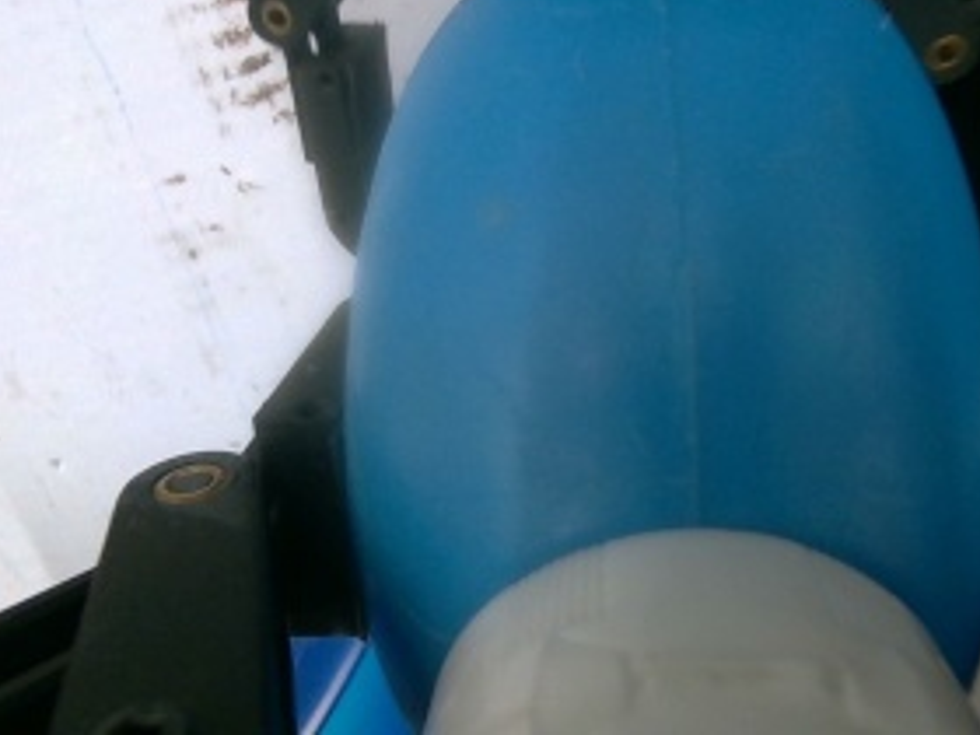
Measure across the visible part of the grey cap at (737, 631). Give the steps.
Real span: about 3.5 cm
Opposite edges: (463, 631), (925, 631)
Apparent span = 925 - 463 = 462 px
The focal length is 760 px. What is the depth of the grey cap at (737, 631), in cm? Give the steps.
Depth = focal length * real span / apparent span = 760 * 3.5 / 462 = 5.8 cm
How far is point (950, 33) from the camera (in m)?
0.095
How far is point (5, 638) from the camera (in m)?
0.067
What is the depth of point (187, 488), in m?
0.074
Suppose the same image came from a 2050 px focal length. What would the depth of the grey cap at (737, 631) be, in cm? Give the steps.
Depth = focal length * real span / apparent span = 2050 * 3.5 / 462 = 15.5 cm
